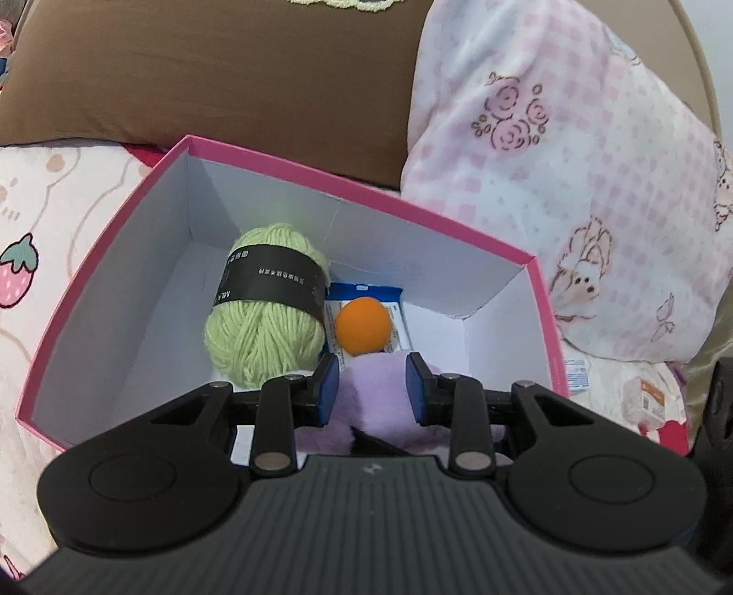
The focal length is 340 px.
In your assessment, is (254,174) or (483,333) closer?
(254,174)

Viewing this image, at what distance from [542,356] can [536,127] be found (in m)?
0.197

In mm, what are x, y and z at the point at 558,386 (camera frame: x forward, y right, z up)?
(195, 122, -64)

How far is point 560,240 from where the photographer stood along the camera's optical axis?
0.965 ft

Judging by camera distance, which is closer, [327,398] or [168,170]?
[327,398]

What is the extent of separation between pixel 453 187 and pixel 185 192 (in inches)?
8.58

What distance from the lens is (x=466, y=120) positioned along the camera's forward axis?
10.35 inches

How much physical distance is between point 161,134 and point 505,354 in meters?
0.398

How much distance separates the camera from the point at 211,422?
0.236 ft

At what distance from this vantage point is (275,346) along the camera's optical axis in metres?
0.186

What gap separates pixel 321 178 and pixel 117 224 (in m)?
0.130

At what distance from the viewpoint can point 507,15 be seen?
0.703ft

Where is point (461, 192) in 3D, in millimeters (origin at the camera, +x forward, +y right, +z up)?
(279, 77, 83)

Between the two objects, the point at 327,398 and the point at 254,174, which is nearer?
the point at 327,398

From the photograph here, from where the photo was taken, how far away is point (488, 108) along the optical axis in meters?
0.254

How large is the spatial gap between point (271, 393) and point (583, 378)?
0.359 meters

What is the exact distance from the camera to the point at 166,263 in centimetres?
23.0

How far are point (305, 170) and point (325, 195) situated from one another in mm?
22

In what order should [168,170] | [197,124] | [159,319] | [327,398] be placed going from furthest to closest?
1. [197,124]
2. [159,319]
3. [168,170]
4. [327,398]

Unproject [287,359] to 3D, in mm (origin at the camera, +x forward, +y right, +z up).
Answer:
(190, -49, -41)

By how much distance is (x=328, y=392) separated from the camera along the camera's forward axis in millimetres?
112

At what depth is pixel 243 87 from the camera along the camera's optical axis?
0.272 meters

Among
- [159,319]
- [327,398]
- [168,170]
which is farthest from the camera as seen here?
[159,319]
